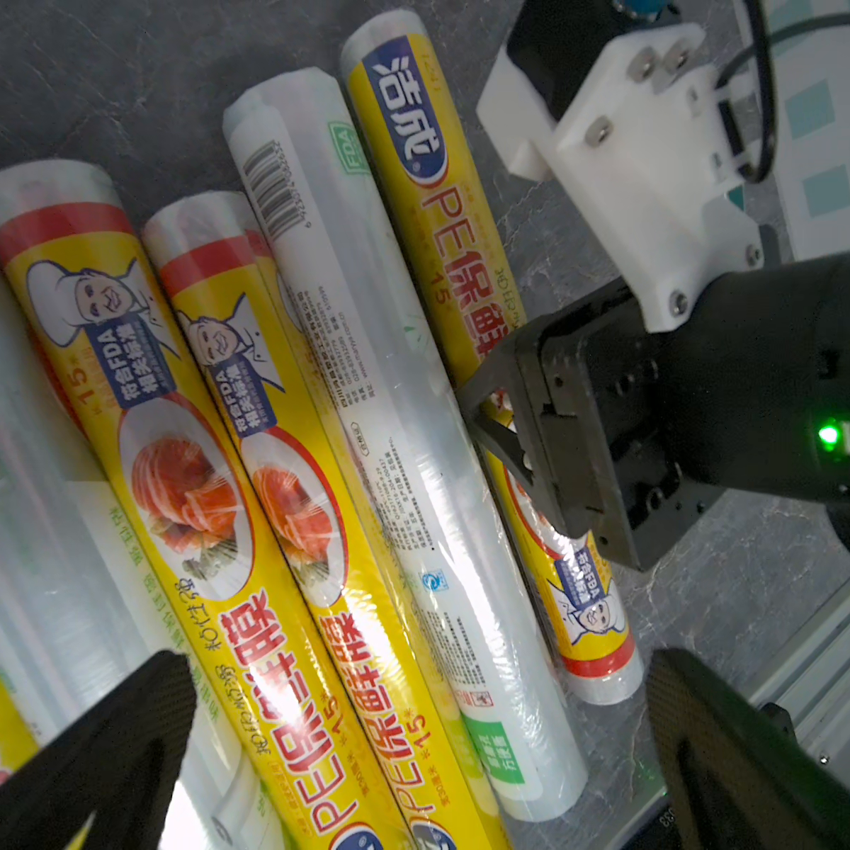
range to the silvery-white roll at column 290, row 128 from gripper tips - 16.5 centimetres.
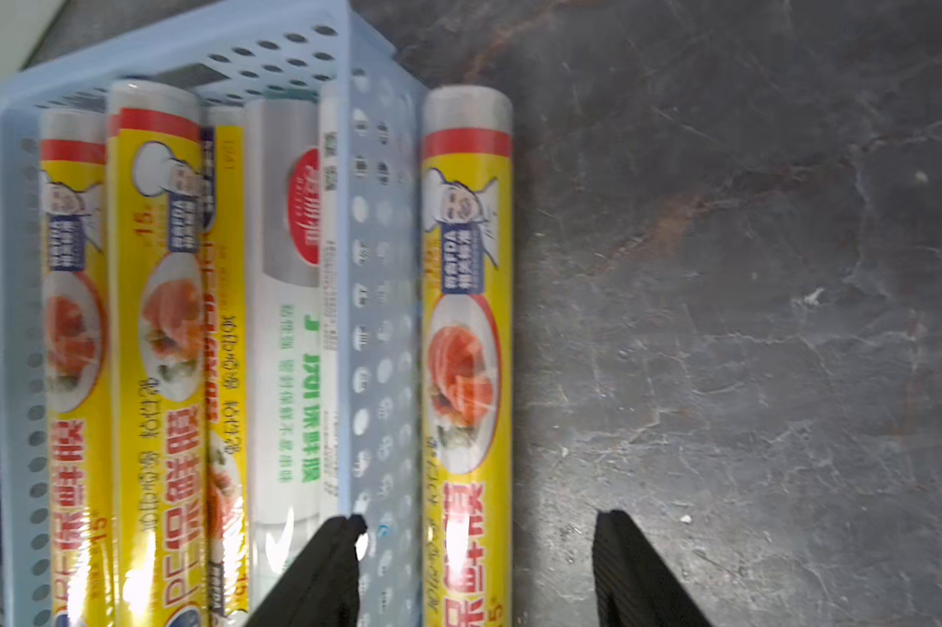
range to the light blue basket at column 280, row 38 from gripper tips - 18.7 centimetres.
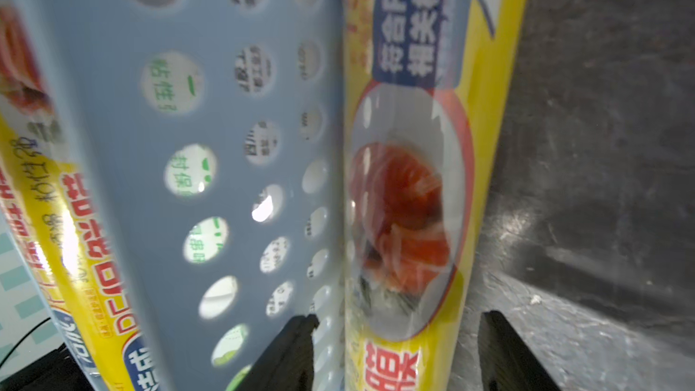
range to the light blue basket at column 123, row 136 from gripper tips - 8.3 centimetres.
